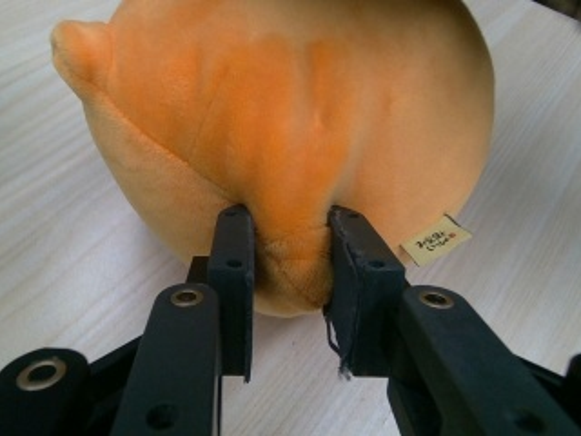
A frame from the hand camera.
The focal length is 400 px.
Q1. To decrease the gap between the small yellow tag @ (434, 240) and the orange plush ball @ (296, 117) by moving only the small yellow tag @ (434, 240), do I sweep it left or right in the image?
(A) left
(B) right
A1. A

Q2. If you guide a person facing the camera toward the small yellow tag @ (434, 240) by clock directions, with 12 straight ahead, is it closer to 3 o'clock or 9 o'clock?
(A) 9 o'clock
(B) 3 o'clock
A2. A

